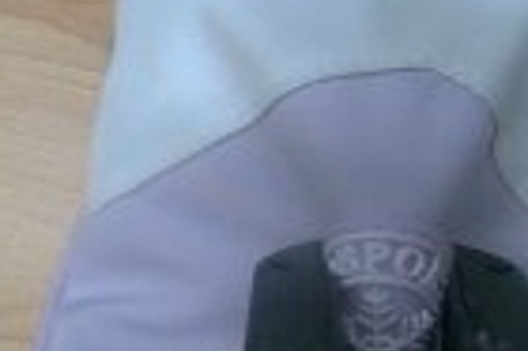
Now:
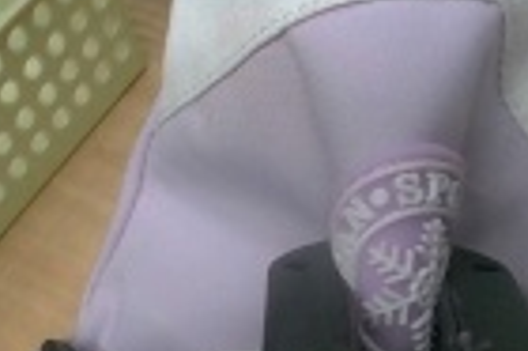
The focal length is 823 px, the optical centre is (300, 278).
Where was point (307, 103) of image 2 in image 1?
moved
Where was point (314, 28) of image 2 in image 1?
moved
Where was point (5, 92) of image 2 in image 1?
out of view
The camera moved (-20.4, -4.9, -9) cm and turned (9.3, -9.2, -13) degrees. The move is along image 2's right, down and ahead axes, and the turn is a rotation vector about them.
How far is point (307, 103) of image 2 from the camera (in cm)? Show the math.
Same point in image 1: it moved, so can't triangulate
Estimated depth ≈ 9.2 cm
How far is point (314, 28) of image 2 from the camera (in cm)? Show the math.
Same point in image 1: it moved, so can't triangulate
Estimated depth ≈ 8.6 cm
